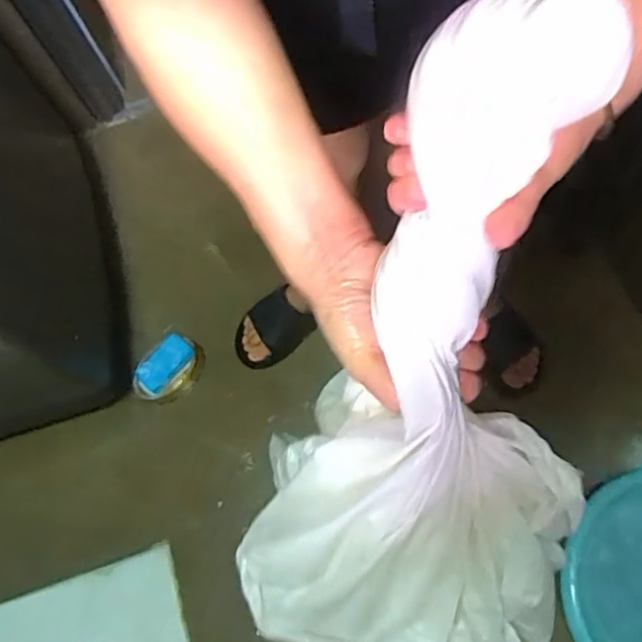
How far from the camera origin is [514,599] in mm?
380

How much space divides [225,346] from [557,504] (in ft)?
3.071

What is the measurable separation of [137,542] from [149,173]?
766 millimetres

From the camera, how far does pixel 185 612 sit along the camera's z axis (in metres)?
0.984

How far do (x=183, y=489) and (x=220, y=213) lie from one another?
59.7 centimetres

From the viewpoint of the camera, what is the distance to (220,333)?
124.6 cm

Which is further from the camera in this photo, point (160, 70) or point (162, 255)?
point (162, 255)

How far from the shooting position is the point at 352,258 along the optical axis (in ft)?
1.170

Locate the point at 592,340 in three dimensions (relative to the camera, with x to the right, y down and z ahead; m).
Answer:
(0.581, 0.042, 1.209)

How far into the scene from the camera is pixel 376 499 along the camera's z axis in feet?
1.091

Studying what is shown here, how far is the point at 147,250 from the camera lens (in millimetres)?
1278

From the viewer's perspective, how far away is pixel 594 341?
1.208m

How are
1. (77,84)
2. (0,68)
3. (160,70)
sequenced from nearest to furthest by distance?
(160,70) < (0,68) < (77,84)

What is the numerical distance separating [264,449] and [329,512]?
802 mm

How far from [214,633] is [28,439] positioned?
495mm

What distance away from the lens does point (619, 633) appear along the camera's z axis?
87.1 centimetres

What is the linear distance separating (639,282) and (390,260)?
42.80 inches

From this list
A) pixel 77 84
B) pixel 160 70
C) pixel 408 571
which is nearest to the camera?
pixel 160 70

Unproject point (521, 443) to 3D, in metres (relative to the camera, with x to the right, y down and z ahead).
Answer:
(0.123, 0.075, 0.347)

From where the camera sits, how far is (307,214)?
35.4 cm

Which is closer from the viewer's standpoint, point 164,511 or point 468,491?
point 468,491

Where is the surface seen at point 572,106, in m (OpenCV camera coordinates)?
(0.112, -0.096, 0.253)

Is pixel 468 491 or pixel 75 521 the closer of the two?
pixel 468 491
